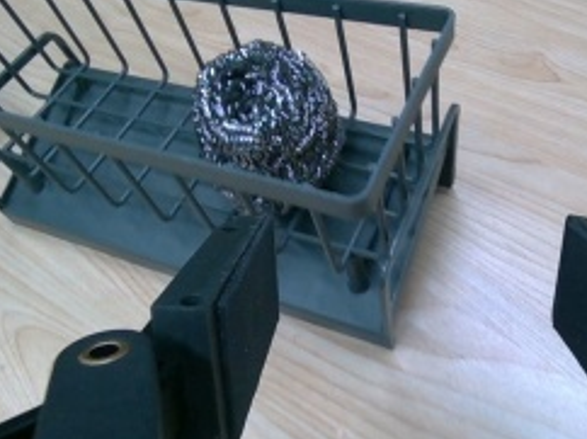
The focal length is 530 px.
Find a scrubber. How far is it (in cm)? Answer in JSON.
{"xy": [268, 115], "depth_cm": 20.7}
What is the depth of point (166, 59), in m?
0.356
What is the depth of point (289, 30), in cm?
35.9
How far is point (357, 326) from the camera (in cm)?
22.3
